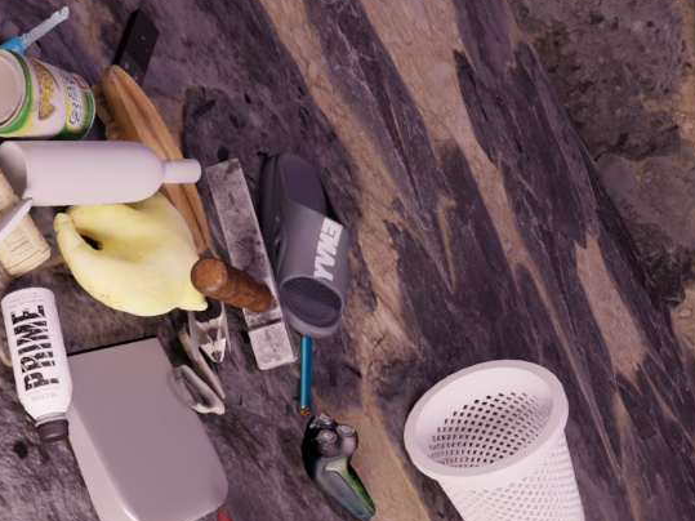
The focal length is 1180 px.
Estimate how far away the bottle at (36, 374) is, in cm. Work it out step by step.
Edge pixels: (25, 288), (55, 441)
Real size across the line of sight: about 11.8 cm
Apparent size = sqrt((55 - 25)^2 + (441 - 288)^2) = 156 px
Distance = focal length * real size / apparent size = 1180 * 11.8 / 156 = 89.3 cm
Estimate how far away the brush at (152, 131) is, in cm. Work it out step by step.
Edge pixels: (97, 84), (210, 240)
Real size across the line of sight: about 18.4 cm
Apparent size = sqrt((210 - 97)^2 + (240 - 84)^2) = 193 px
Distance = focal length * real size / apparent size = 1180 * 18.4 / 193 = 112.5 cm
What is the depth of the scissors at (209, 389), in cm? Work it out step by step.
Edge pixels: (215, 315), (248, 447)
Real size across the line of sight: about 12.6 cm
Apparent size = sqrt((248 - 215)^2 + (447 - 315)^2) = 136 px
Distance = focal length * real size / apparent size = 1180 * 12.6 / 136 = 109.3 cm
